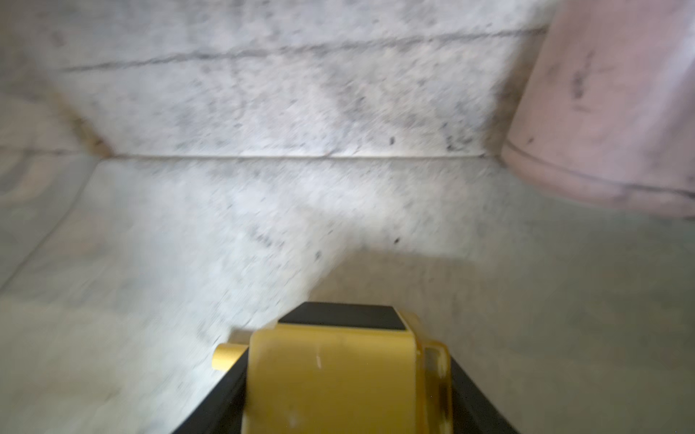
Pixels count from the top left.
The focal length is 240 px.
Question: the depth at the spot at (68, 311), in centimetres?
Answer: It's 11.0 centimetres away.

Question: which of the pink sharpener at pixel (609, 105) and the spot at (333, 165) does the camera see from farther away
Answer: I think the spot at (333, 165).

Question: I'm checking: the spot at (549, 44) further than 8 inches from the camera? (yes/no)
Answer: No

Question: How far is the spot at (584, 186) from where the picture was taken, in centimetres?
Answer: It's 8.2 centimetres away.

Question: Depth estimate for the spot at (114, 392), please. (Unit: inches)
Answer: Estimated at 4.2 inches.

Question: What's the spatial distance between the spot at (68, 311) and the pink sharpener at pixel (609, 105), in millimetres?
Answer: Close to 222 millimetres.

